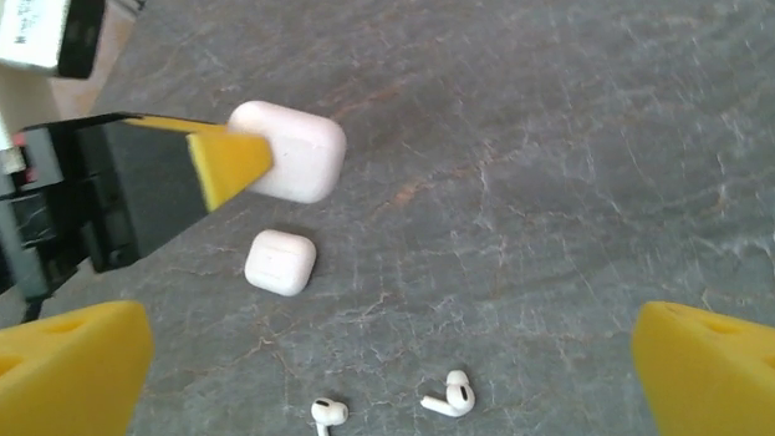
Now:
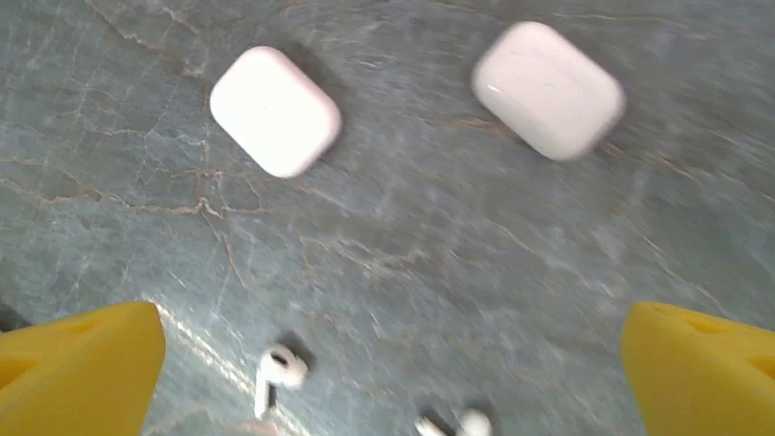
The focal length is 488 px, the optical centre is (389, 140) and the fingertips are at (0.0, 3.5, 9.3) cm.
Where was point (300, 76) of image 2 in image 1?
[284, 234]
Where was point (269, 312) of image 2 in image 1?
[315, 385]
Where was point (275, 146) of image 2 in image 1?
[283, 278]
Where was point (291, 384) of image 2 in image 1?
[337, 419]
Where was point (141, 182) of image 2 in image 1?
[226, 349]
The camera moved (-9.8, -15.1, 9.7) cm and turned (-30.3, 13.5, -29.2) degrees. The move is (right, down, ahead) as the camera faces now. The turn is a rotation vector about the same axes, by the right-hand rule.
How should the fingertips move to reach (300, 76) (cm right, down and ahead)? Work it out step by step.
Match in image 1: (284, 234)
Lens distortion: small
Corrected for the turn = (284, 234) rotated by (30.3, -13.5, 29.2) degrees = (177, -135)
Shift in y = -135 - 76 = -211 px
Pixels from centre = -135 - 140 = -275 px
Depth = (focal length × move down - pixels from centre × move ahead) / shift = (488 × (-15.1) - (-275) × 9.7) / (-211) = (-7368.8 - (-2667.5)) / (-211) = -4701.3 / (-211) = 22.3 cm
Right of the camera = (x - centre x) × depth / focal length = (300 - 389) × 22.3 / 488 = -4.1 cm
Down from the camera = (y - centre y) × depth / focal length = (76 - 140) × 22.3 / 488 = -2.9 cm
Offset = (right, down, depth) - fingertips = (-4.1, -2.9, 22.3) - (0.0, 3.5, 9.3) = (-4.1, -6.4, 13.0) cm
Is that point where the fingertips would close? no
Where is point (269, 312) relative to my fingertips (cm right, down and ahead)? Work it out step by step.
Match in image 1: (315, 385)
Lens distortion: small
Corrected for the turn = (315, 385) rotated by (30.3, -13.5, 29.2) degrees = (157, 31)
Shift in y = 31 - 312 = -281 px
Pixels from centre = 31 - 140 = -109 px
Depth = (focal length × move down - pixels from centre × move ahead) / shift = (488 × (-15.1) - (-109) × 9.7) / (-281) = (-7368.8 - (-1057.3)) / (-281) = -6311.5 / (-281) = 22.5 cm
Right of the camera = (x - centre x) × depth / focal length = (269 - 389) × 22.5 / 488 = -5.5 cm
Down from the camera = (y - centre y) × depth / focal length = (312 - 140) × 22.5 / 488 = 7.9 cm
Offset = (right, down, depth) - fingertips = (-5.5, 7.9, 22.5) - (0.0, 3.5, 9.3) = (-5.5, 4.4, 13.2) cm
Is that point where the fingertips would close? no
